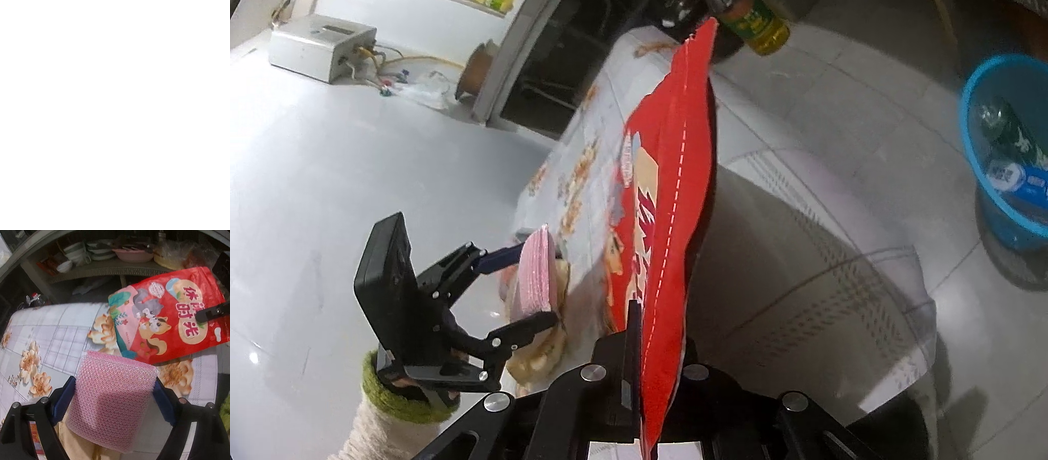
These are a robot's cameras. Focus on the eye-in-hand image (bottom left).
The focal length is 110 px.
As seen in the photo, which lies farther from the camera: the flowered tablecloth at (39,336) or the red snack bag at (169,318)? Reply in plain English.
That's the flowered tablecloth.
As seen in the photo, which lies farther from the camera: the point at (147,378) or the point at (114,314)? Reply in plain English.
That's the point at (114,314).
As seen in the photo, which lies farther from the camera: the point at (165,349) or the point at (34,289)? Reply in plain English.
That's the point at (34,289).
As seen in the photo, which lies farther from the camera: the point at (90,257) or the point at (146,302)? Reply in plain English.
That's the point at (90,257).
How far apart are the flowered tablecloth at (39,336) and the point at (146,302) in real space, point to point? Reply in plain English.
About 265 millimeters.
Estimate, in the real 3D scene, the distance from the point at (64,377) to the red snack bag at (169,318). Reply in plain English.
Approximately 204 millimeters.
